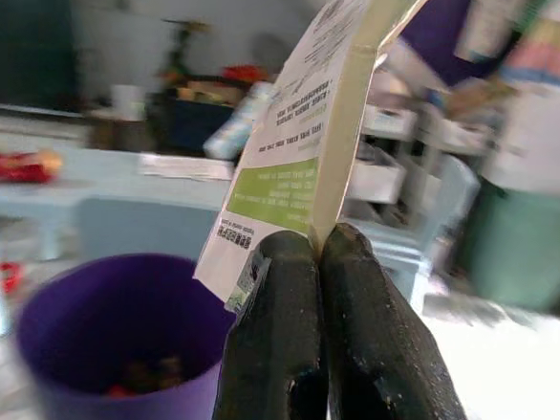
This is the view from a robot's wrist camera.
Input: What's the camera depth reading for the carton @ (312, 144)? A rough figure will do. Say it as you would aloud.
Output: Eleven centimetres.
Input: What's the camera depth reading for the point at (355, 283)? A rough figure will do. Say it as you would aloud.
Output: Seven centimetres.
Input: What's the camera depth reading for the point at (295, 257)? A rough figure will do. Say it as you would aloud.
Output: Eight centimetres.
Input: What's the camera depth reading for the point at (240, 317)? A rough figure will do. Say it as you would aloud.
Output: Seven centimetres.
